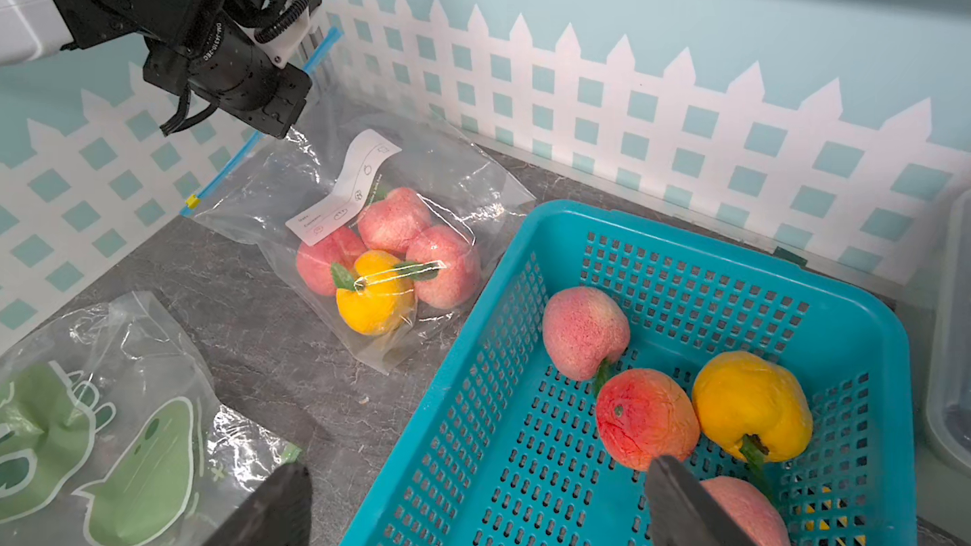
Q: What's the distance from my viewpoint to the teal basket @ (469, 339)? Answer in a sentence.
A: Its depth is about 325 mm.
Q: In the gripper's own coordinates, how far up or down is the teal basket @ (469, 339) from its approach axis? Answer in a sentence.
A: You'd move 116 mm down.
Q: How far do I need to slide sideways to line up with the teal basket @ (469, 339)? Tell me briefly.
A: Looks like 7 mm left.
